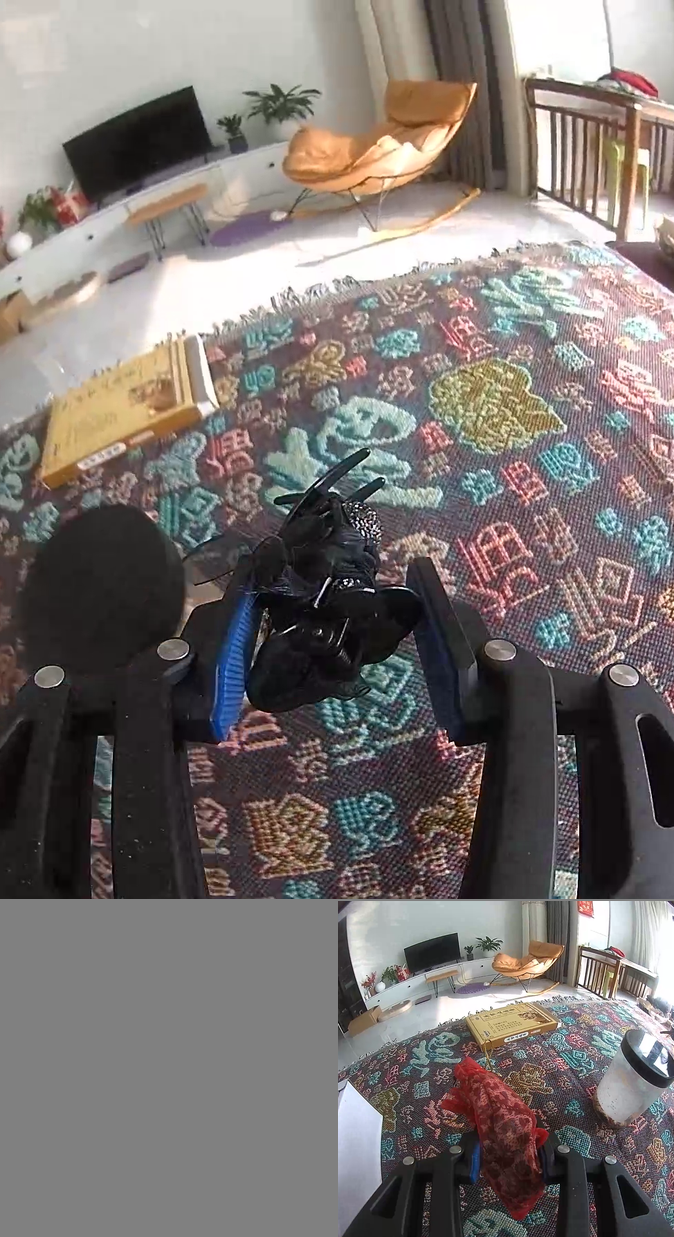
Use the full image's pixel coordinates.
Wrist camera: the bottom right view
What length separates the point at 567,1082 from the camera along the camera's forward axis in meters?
0.242

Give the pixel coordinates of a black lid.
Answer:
(654, 1057)

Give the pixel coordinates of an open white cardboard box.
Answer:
(353, 1133)

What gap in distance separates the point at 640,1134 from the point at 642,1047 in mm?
143

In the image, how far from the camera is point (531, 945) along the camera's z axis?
1787 mm

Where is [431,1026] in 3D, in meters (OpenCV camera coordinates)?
(-0.755, -0.445, 1.452)

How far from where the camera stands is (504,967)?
1.527 metres

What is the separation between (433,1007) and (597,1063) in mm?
2018

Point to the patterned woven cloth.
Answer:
(583,1154)

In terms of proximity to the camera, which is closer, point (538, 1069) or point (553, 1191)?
point (553, 1191)

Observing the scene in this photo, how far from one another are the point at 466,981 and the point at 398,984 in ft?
3.675

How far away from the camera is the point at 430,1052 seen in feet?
1.044

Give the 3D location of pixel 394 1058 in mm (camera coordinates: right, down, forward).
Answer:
(-268, -30, 314)

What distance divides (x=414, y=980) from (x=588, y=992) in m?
2.624

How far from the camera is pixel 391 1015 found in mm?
1810

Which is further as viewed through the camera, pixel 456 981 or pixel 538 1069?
pixel 456 981

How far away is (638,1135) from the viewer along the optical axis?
16.5cm

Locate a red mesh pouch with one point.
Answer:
(503, 1121)

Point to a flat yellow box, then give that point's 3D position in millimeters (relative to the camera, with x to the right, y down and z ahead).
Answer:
(513, 1023), at (17, -97, 331)

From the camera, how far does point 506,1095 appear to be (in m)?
0.112

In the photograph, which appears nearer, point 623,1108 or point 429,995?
point 623,1108

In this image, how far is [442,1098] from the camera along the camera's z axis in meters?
0.236
